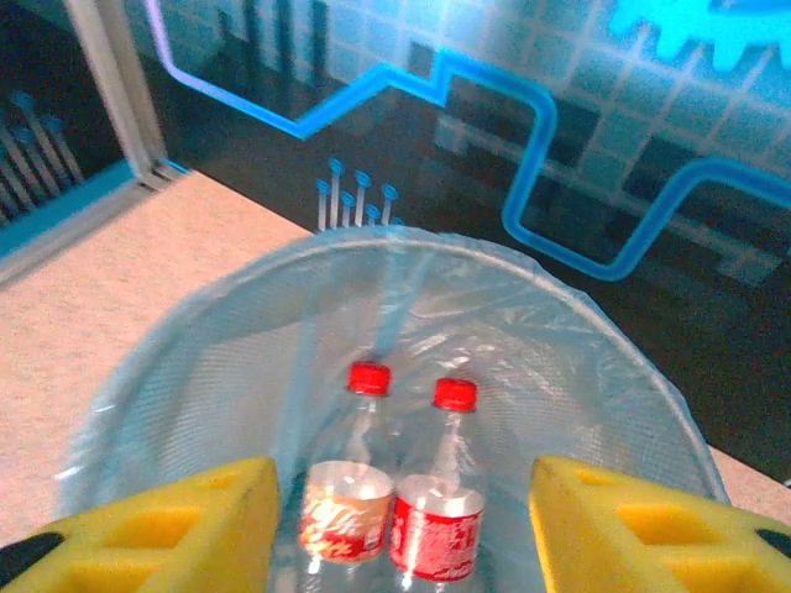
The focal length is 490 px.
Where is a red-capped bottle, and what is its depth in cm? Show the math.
Position in the image: (440, 491)
Edge pixels: (398, 482), (485, 490)
Apparent size = sqrt((485 - 398)**2 + (490 - 482)**2) = 87 px
True size ~ 6.1 cm
Depth = focal length * true size / apparent size = 490 * 6.1 / 87 = 34.4 cm
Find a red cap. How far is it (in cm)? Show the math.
Position in the image: (454, 394)
Edge pixels: (436, 393), (476, 397)
Apparent size = sqrt((476 - 436)**2 + (397 - 393)**2) = 40 px
True size ~ 2.8 cm
Depth = focal length * true size / apparent size = 490 * 2.8 / 40 = 34.3 cm
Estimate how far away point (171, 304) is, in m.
0.566
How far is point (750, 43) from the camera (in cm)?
30.4
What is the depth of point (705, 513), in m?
0.067
